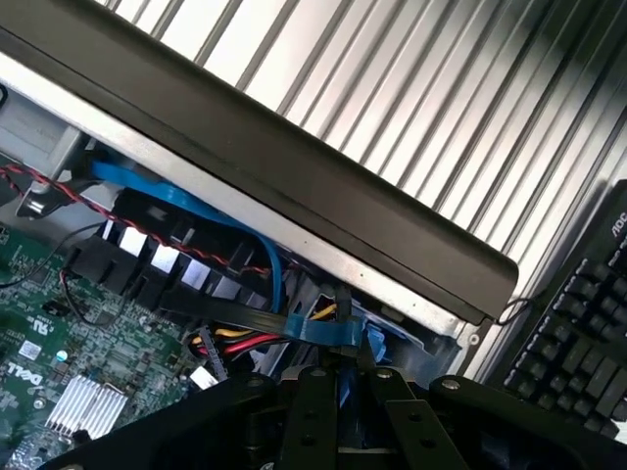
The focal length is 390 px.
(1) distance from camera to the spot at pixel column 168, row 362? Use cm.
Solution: 30.9
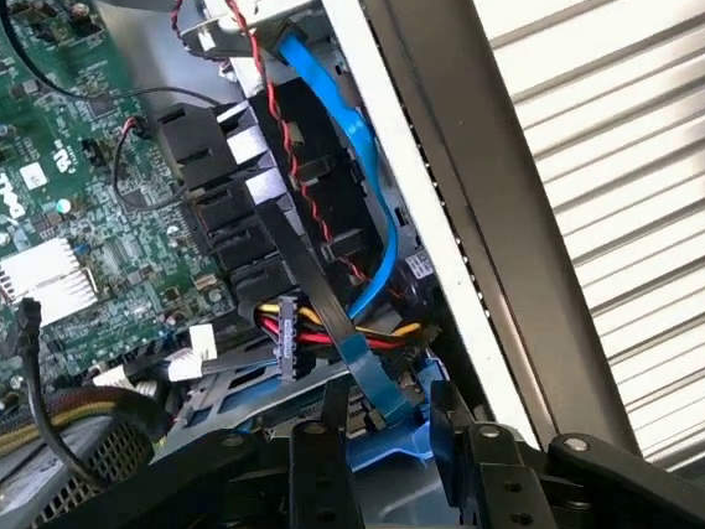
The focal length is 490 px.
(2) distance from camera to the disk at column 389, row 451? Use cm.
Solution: 20.8
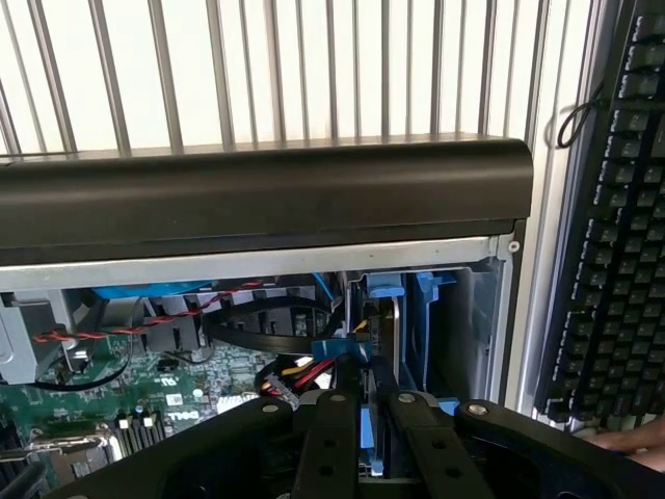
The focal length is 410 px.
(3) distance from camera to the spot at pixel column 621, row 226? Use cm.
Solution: 33.1
